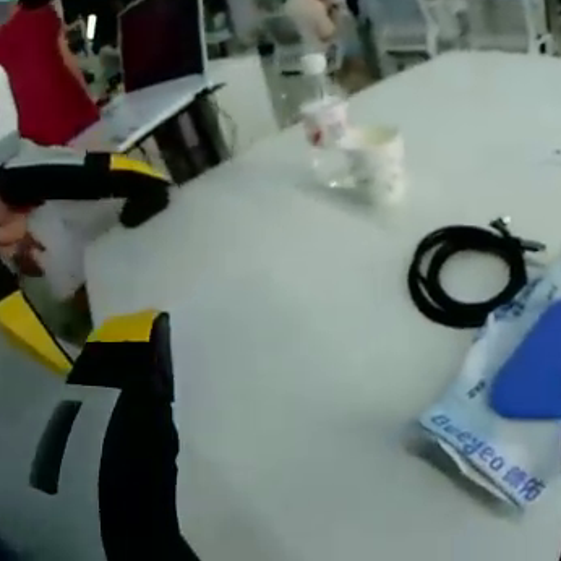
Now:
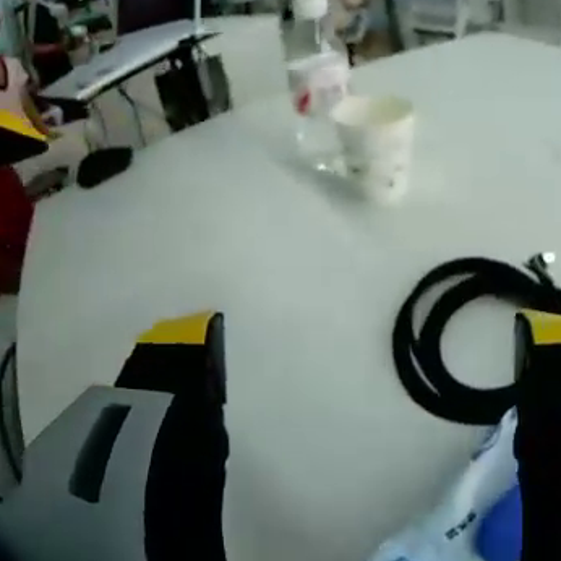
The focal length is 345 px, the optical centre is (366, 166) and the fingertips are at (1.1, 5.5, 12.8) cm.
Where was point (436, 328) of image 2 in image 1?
[435, 270]
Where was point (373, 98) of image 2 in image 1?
[369, 127]
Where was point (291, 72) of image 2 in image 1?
[302, 113]
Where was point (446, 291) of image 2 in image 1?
[439, 247]
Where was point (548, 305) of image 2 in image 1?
[511, 250]
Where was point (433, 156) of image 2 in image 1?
[421, 166]
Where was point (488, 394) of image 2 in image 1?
[477, 306]
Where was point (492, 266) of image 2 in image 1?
[467, 230]
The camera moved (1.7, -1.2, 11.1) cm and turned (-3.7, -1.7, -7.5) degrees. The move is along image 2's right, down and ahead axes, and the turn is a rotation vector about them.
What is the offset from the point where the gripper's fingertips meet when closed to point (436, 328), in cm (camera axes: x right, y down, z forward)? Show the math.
In image 1: (435, 270)
Lens distortion: too large to triangulate
Depth by eye ≈ 17.6 cm
Right of the camera ≈ 3.9 cm
Down from the camera ≈ 9.1 cm
From the fingertips = (right, down, depth) − fingertips = (3.9, 9.1, 17.6) − (1.1, 5.5, 12.8) = (2.8, 3.6, 4.8) cm
If I closed now, would that point be between the fingertips? no
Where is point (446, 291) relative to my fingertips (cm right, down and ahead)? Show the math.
In image 1: (439, 247)
Lens distortion: small
Corrected for the turn = (439, 247) rotated by (3.7, 1.7, 7.5) degrees = (439, 234)
Shift in y = 234 − 291 = -57 px
Pixels from centre = 234 − 166 = 68 px
Depth = (focal length × move down − pixels from centre × move ahead) ÷ shift = (345 × (-1.2) − 68 × 11.1) ÷ (-57) = (-414 − 754.8) ÷ (-57) = -1168.8 ÷ (-57) = 20.5 cm
Right of the camera ≈ 5.1 cm
Down from the camera ≈ 7.9 cm
From the fingertips = (right, down, depth) − fingertips = (5.1, 7.9, 20.5) − (1.1, 5.5, 12.8) = (4.0, 2.4, 7.7) cm
If I closed now, would that point be between the fingertips? no
